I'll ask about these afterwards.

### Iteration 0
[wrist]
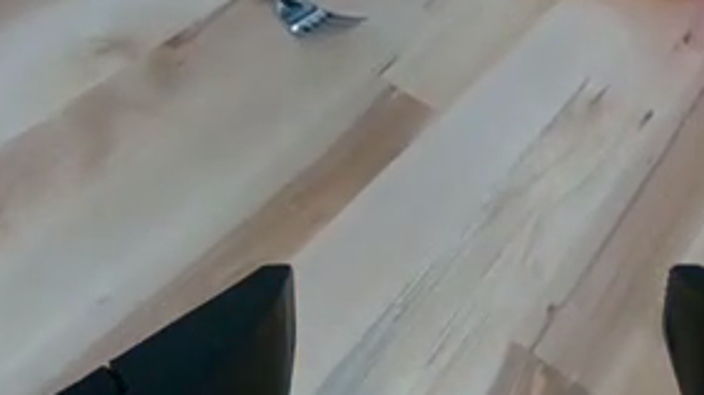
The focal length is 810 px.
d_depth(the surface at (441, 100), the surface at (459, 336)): 8 cm.

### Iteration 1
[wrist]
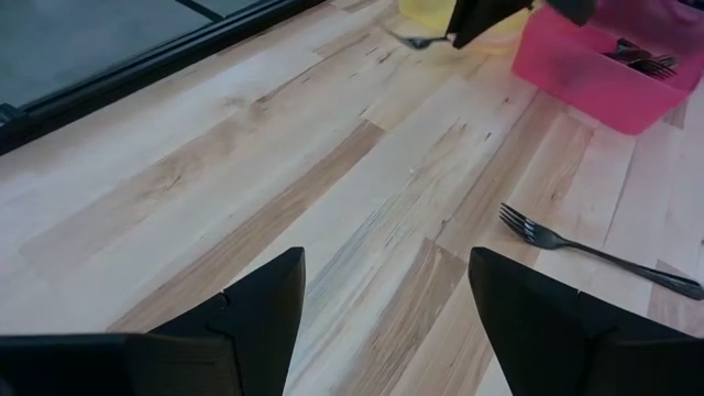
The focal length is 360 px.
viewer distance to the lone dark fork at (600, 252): 30 cm.
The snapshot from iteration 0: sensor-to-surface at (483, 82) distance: 41 cm.
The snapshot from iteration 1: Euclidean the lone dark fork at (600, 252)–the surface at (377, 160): 21 cm.
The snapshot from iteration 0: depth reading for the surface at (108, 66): 39 cm.
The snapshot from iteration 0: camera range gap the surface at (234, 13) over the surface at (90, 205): 8 cm.
